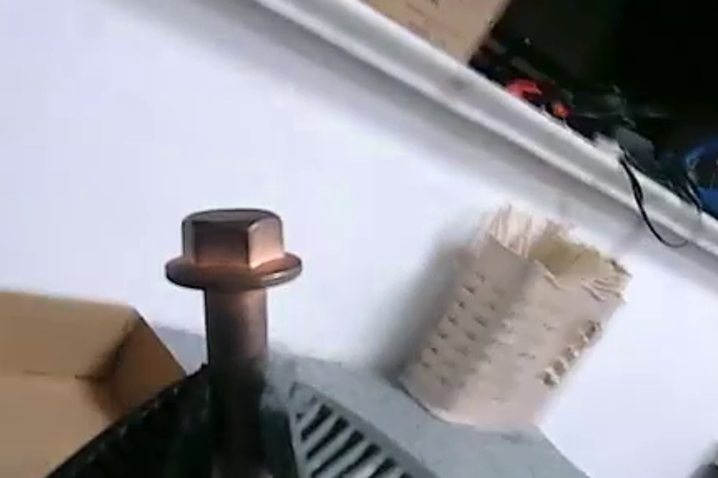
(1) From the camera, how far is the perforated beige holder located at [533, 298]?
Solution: That's 625 mm.
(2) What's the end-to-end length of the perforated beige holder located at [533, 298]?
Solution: 195 mm end to end.
